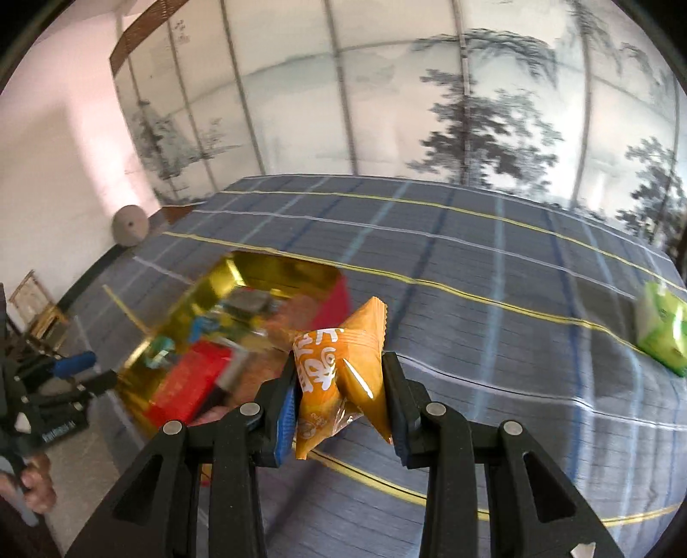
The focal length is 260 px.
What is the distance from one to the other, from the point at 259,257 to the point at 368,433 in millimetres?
236

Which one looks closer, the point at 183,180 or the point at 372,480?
the point at 372,480

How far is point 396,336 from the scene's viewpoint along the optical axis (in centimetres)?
25.6

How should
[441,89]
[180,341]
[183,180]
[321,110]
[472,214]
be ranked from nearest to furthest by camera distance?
[180,341] < [472,214] < [441,89] < [321,110] < [183,180]

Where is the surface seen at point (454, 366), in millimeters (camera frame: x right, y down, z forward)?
(103, 69, 220)

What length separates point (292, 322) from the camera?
0.241 m

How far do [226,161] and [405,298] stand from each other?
4.802 ft

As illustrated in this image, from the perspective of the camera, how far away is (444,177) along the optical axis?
909mm

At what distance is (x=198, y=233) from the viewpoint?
0.515 m

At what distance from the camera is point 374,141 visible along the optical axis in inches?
37.69

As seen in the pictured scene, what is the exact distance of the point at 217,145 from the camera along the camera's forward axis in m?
1.235

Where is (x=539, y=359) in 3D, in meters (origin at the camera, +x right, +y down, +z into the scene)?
(0.196, 0.067, 0.202)

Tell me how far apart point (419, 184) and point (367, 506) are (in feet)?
1.870

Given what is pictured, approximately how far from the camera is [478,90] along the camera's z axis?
1.995 ft

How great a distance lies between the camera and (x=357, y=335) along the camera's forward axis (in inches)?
3.93

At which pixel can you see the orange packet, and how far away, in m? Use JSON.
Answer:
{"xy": [343, 368], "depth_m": 0.089}

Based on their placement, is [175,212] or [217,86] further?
[175,212]

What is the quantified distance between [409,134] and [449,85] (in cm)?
26.4
